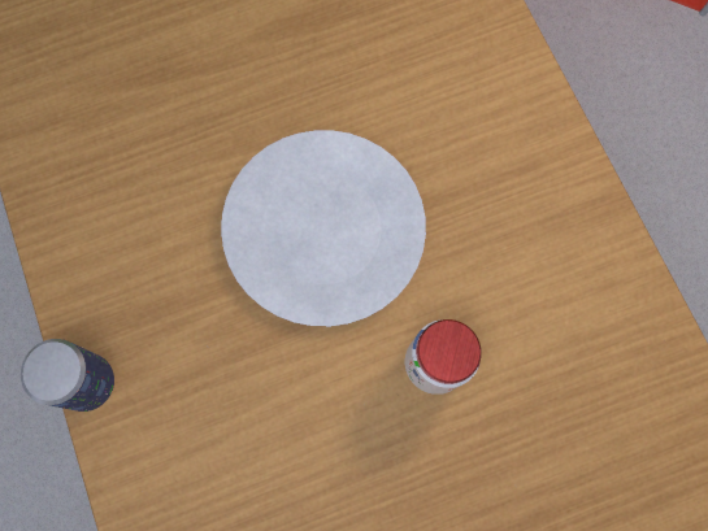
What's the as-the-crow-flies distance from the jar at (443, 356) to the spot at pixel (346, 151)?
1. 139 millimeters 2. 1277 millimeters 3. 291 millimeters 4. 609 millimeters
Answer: 3
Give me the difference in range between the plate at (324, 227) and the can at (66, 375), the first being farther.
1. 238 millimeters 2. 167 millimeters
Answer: 2
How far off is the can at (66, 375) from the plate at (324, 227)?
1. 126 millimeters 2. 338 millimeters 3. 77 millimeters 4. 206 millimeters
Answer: 2
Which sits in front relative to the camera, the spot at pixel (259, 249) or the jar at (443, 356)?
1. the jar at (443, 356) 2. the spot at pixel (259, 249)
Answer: 1
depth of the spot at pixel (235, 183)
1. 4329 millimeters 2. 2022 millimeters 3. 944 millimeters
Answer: 3
